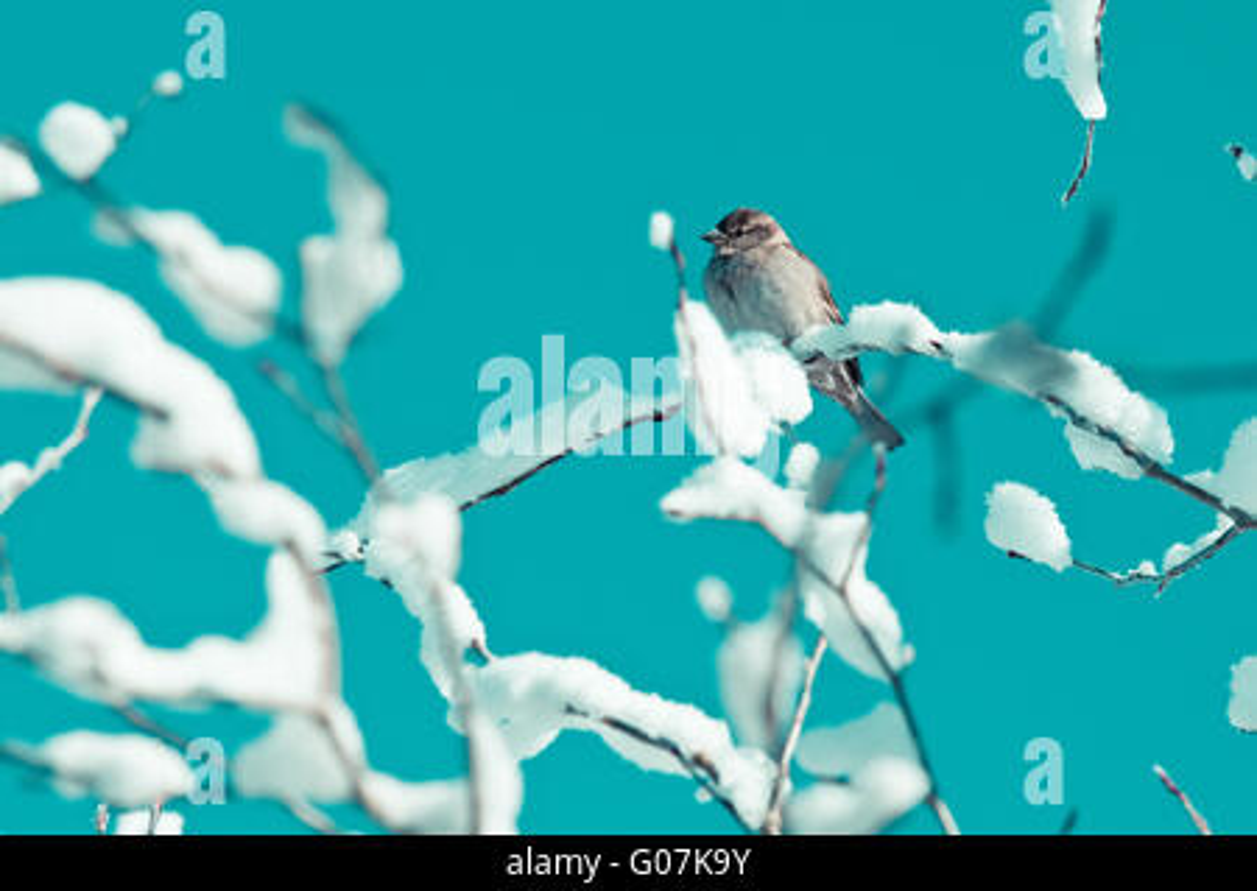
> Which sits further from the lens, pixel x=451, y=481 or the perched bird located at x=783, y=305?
perched bird located at x=783, y=305
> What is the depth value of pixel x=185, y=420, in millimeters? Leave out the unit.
308
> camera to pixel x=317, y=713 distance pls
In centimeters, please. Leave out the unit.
31.1
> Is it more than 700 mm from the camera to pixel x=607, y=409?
no
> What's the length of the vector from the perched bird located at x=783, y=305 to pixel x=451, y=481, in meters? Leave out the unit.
0.450
